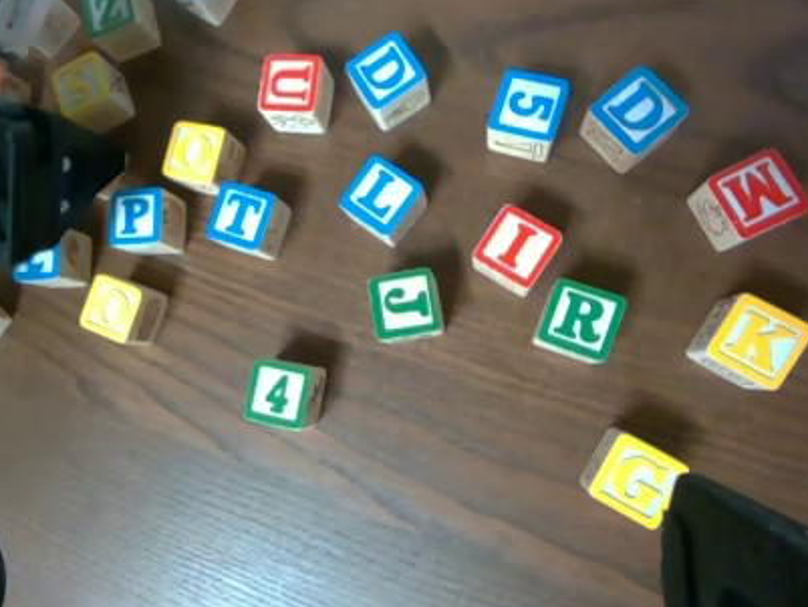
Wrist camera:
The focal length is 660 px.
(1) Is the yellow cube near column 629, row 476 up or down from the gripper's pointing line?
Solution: down
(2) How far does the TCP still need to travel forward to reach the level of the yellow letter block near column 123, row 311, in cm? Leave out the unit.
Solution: 23.7
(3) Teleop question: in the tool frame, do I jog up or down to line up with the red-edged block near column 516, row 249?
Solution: down
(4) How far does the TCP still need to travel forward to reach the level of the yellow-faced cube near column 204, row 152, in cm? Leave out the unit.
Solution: 26.9
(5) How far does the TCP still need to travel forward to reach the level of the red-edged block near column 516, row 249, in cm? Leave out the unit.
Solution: 20.6
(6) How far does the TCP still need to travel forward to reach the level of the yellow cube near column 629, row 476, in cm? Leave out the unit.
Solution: 14.7
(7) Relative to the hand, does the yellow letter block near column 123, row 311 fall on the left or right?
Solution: left
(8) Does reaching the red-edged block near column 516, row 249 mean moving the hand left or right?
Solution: right
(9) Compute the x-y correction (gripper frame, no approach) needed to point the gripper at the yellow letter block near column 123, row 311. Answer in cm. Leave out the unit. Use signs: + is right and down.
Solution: [-9.9, 7.1]
